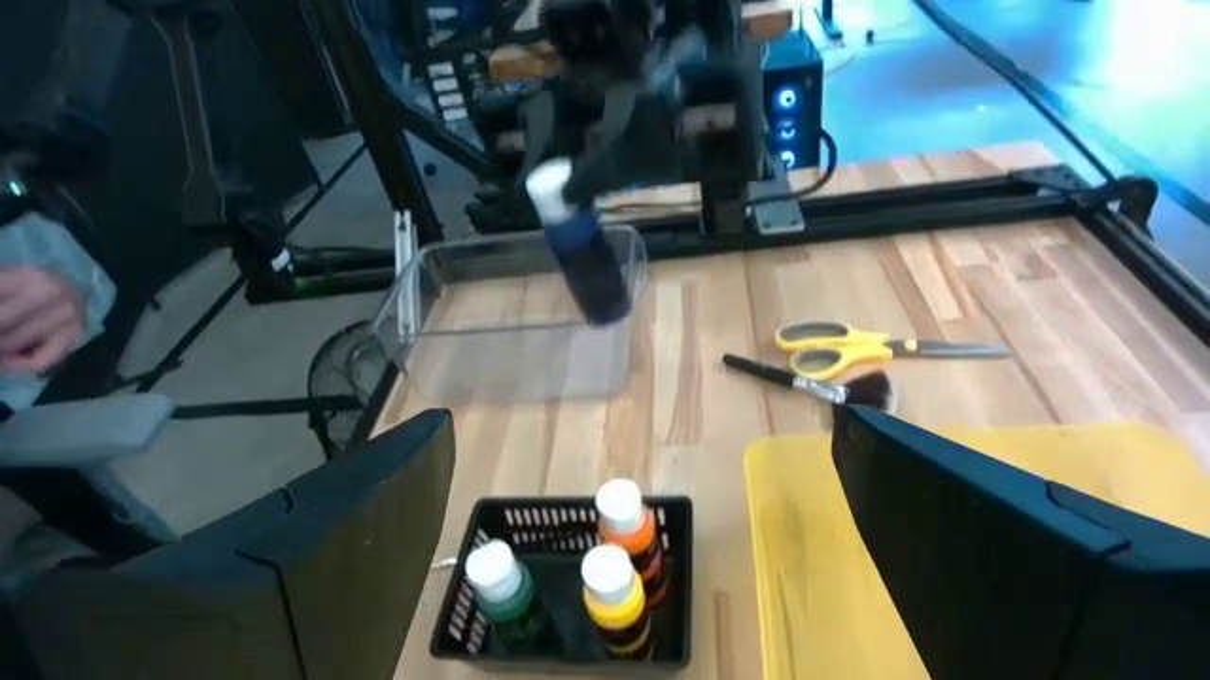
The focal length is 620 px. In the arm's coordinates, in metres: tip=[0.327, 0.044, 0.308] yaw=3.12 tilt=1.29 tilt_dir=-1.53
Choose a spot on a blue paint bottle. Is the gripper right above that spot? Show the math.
Blue paint bottle: pixel (581, 225)
Going straight down, the gripper lands: below the image
Offset right in the image ≈ -0.038 m
Offset up in the image ≈ 0.231 m
Image right, in the arm's axes = (cos(yaw), sin(yaw)) = (cos(3.12), sin(3.12)) = (-1.000, 0.022)
Image up, in the arm's axes = (-sin(yaw), cos(yaw)) = (-0.022, -1.000)
Move = offset right × image right + offset up × image up = -0.038 × (-1.000, 0.022) + 0.231 × (-0.022, -1.000) = (0.033, -0.232) m
New position = tip + move = (0.327, 0.044) + (0.033, -0.232) = (0.360, -0.188) m
Distance to move = √(0.033² + (-0.232)²) = 0.234 m
Lined up (within 0.02 m)? 0.234 ≥ 0.02, so no
